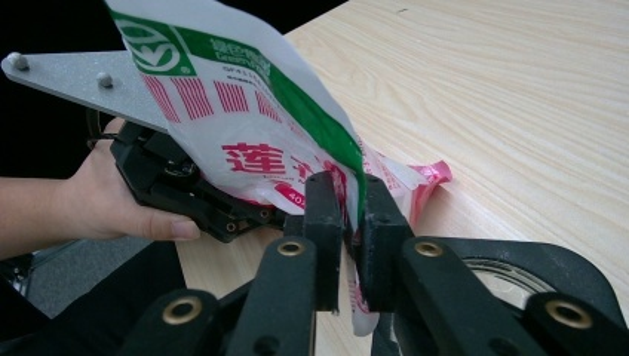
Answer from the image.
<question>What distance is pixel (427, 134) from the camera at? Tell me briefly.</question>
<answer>About 27.8 centimeters from the camera.</answer>
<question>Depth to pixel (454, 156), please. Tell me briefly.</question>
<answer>I'd estimate 25.5 centimeters.</answer>
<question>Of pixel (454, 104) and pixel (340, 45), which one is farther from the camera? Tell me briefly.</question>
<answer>Pixel (340, 45) lies farther out.</answer>
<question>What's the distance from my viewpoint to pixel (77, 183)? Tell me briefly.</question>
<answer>I'd say 21.3 centimeters.</answer>
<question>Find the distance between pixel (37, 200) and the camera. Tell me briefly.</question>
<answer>Approximately 22.8 centimeters.</answer>
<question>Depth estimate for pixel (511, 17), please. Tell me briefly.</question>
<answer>It's about 36.0 centimeters away.</answer>
